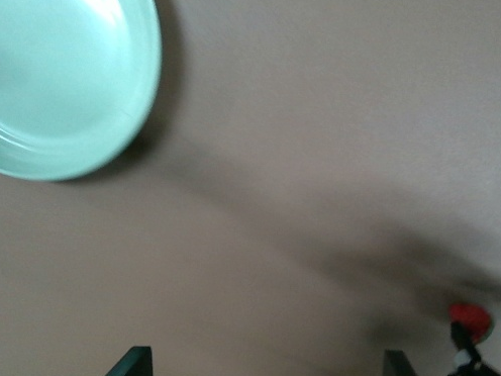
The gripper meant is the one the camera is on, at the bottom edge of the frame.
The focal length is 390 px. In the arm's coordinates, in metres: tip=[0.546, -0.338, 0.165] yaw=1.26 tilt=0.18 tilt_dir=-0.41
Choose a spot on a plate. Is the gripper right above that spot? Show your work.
Plate: pixel (64, 78)
Spot straight below the gripper: (284, 245)
Gap right in the image ≈ -0.162 m
Gap up in the image ≈ 0.134 m
Image right, in the arm's axes = (cos(yaw), sin(yaw)) = (cos(1.26), sin(1.26)) = (0.306, 0.952)
Image up, in the arm's axes = (-sin(yaw), cos(yaw)) = (-0.952, 0.306)
Move = gap right × image right + gap up × image up = -0.162 × (0.306, 0.952) + 0.134 × (-0.952, 0.306) = (-0.177, -0.113) m
Goal = tip + move = (0.546, -0.338) + (-0.177, -0.113) = (0.369, -0.451) m
Distance to move = √((-0.177)² + (-0.113)²) = 0.210 m
Lined up (within 0.02 m)? 0.210 ≥ 0.02, so no
